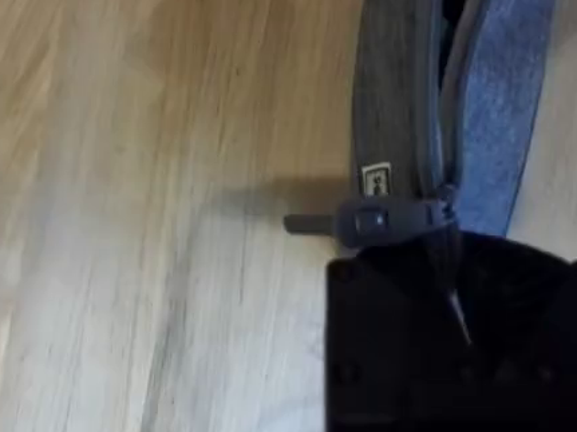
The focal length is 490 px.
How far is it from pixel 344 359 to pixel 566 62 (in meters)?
0.219

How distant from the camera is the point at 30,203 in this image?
30.4cm

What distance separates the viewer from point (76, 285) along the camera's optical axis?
29.9 centimetres

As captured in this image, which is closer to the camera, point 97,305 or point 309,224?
point 309,224

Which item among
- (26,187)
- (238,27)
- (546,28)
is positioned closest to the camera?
(546,28)

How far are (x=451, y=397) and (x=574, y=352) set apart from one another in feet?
0.123

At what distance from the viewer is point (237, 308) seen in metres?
0.281

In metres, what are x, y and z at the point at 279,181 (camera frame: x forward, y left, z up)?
(0.277, 0.005, 0.020)

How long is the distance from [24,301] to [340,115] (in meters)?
0.219

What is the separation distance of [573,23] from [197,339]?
269mm

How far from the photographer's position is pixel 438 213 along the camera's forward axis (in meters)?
0.168

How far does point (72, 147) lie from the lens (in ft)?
0.982

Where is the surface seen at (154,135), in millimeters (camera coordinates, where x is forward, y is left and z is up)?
(290, 78, 47)

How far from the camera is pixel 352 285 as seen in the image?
150 millimetres

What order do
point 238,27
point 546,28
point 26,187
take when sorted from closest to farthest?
point 546,28
point 238,27
point 26,187

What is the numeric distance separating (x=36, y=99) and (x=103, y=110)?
4.3 cm

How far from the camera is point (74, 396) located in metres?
0.299

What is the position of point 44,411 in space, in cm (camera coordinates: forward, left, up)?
(30.2, 14.5, -11.7)

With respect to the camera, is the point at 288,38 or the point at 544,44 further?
the point at 288,38

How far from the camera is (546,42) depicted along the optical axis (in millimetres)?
248

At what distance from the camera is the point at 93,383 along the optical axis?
29.7cm

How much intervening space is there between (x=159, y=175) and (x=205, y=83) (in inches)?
2.35

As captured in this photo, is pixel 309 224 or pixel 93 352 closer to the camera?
pixel 309 224
